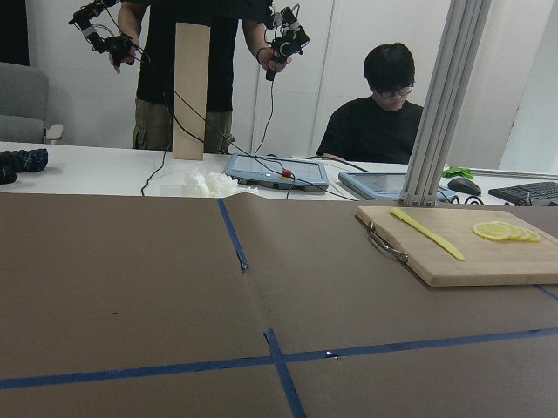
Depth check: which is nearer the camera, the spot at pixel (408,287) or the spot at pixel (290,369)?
The spot at pixel (290,369)

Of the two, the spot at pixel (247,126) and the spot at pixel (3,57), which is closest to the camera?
The spot at pixel (3,57)

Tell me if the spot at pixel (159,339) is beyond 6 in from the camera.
Yep

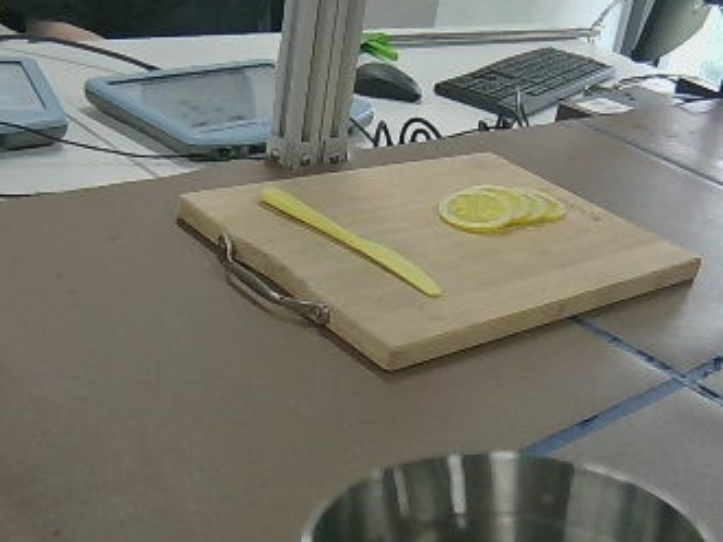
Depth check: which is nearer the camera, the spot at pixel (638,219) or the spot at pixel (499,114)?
The spot at pixel (638,219)

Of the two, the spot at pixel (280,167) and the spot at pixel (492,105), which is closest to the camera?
The spot at pixel (280,167)

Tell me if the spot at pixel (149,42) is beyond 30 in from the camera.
Yep

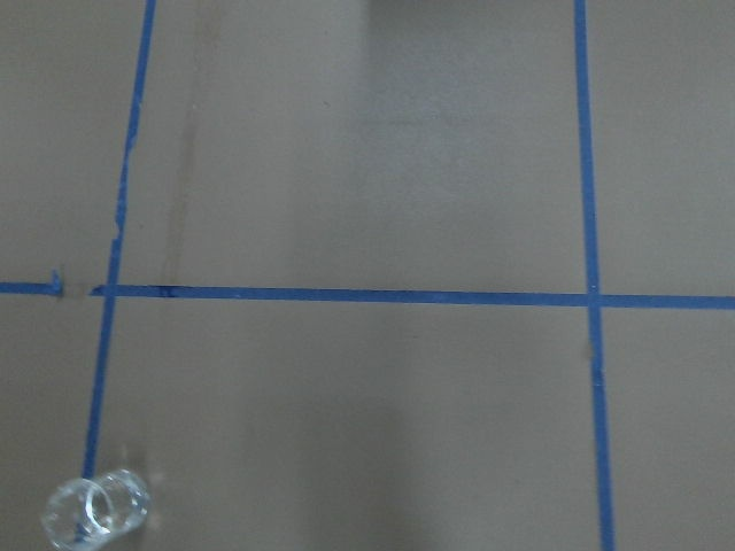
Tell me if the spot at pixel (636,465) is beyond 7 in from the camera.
Yep

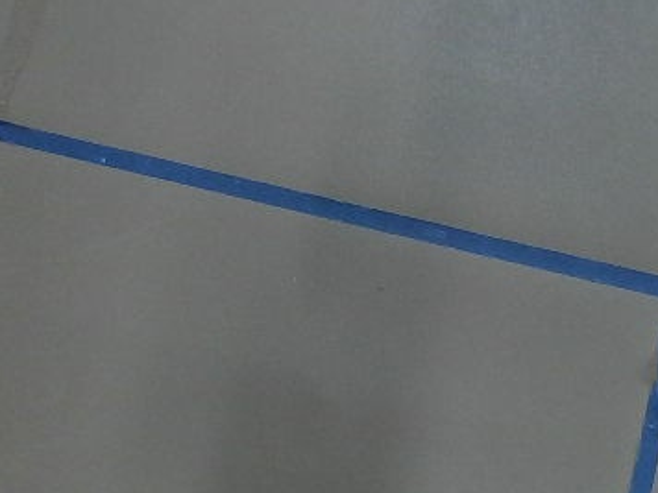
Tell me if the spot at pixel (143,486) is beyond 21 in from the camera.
Nope

